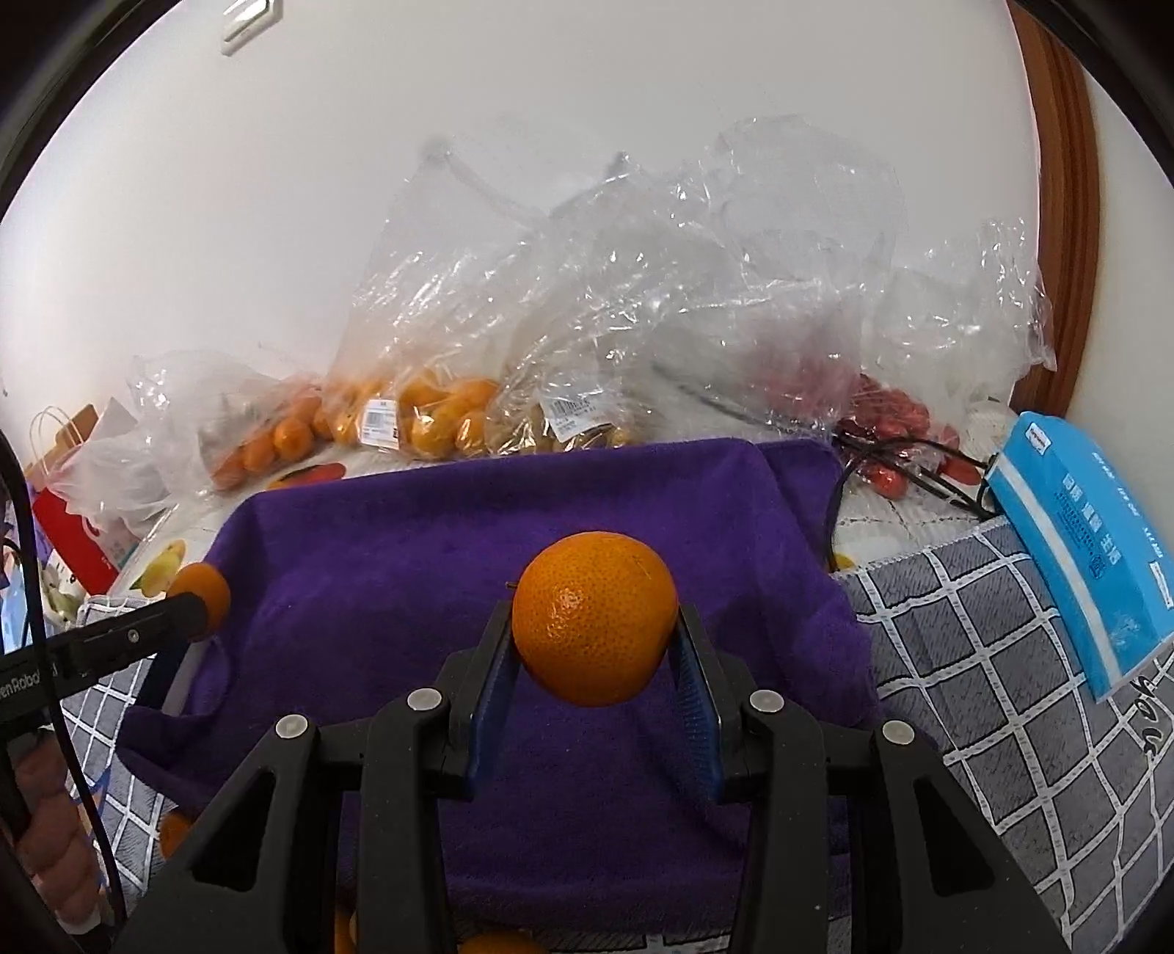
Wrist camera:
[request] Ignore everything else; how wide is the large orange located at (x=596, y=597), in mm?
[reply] 36 mm
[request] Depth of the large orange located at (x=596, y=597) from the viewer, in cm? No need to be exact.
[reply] 9 cm
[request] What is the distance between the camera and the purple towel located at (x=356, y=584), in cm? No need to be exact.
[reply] 22 cm
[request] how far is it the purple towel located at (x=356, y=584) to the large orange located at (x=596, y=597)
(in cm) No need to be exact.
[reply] 19 cm
